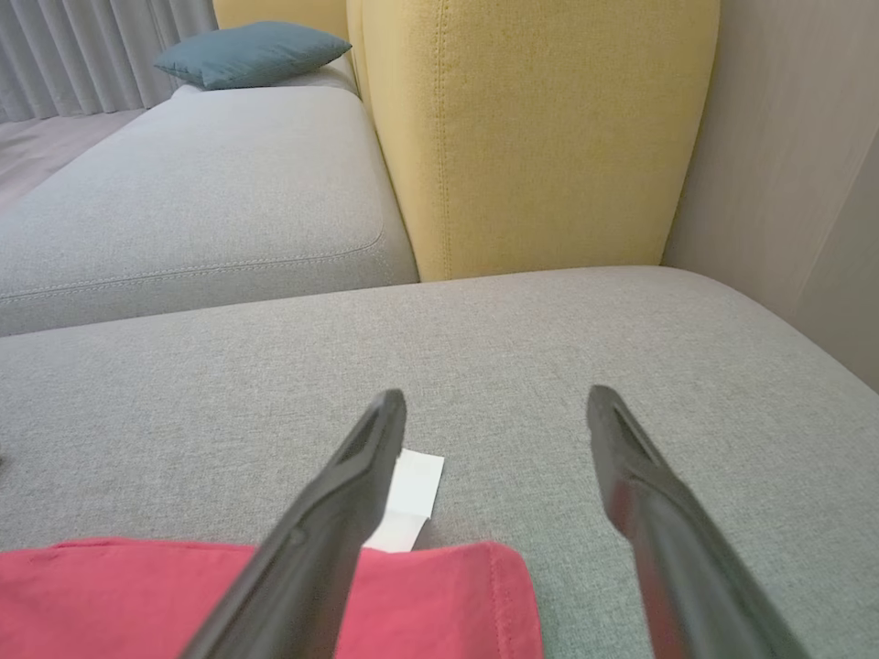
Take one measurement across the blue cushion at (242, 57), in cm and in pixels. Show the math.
Physical span ≈ 53.5 cm
Edge pixels: (167, 72), (339, 38)
Apparent span = √((339 - 167)² + (72 - 38)²) = 175 px
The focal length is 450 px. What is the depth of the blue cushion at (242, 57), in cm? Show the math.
Depth = focal length · physical span / apparent span = 450 · 53.5 / 175 = 137.6 cm
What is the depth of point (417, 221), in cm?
54.9
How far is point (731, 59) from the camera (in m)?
0.45
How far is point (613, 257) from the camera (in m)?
0.55
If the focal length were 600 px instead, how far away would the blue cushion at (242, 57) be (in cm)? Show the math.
Depth = focal length · physical span / apparent span = 600 · 53.5 / 175 = 183.4 cm
